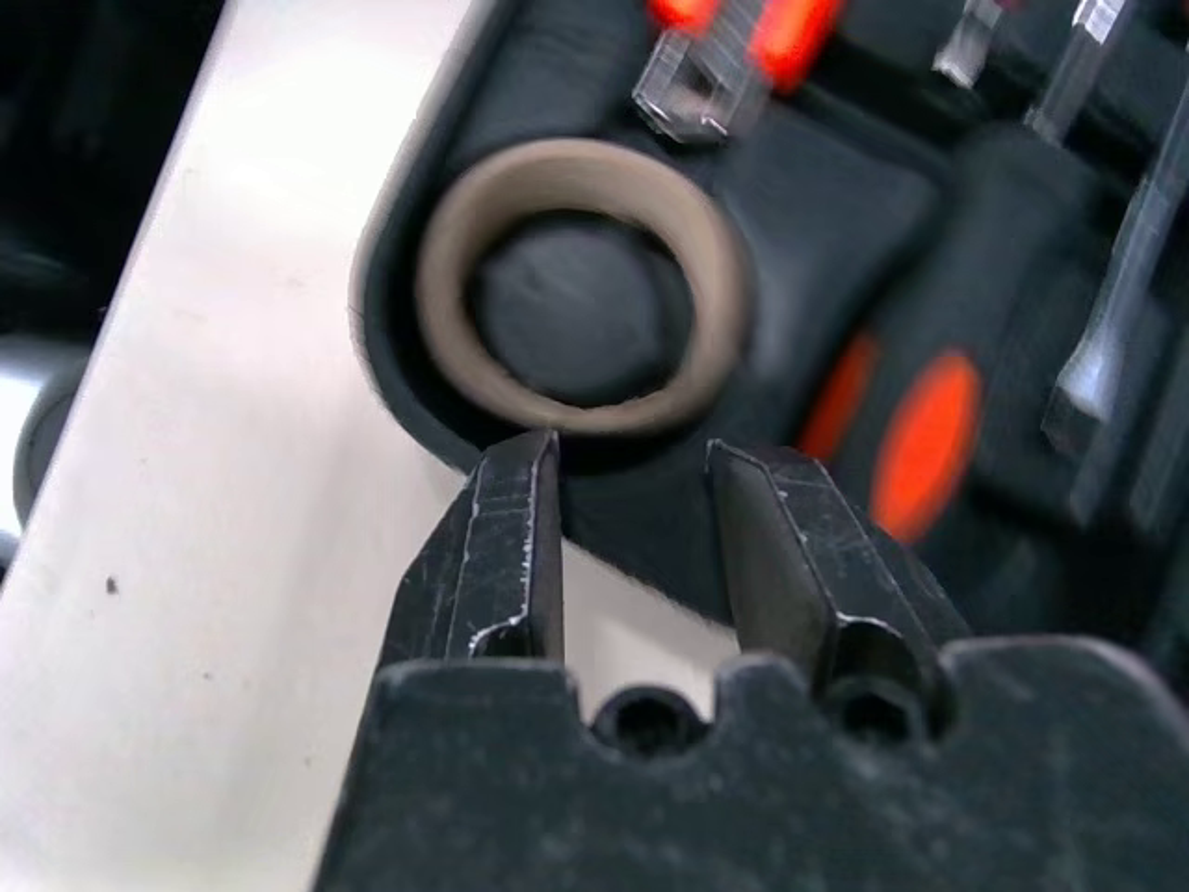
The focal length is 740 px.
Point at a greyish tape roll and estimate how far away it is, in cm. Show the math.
Position in the image: (550, 175)
Edges: (417, 287), (747, 287)
Apparent size = 747 - 417 = 330 px
Actual size ~ 4.9 cm
Distance = focal length * actual size / apparent size = 740 * 4.9 / 330 = 11.0 cm
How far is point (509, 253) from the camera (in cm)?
11.6
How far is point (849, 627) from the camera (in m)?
0.062
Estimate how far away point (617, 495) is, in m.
0.101
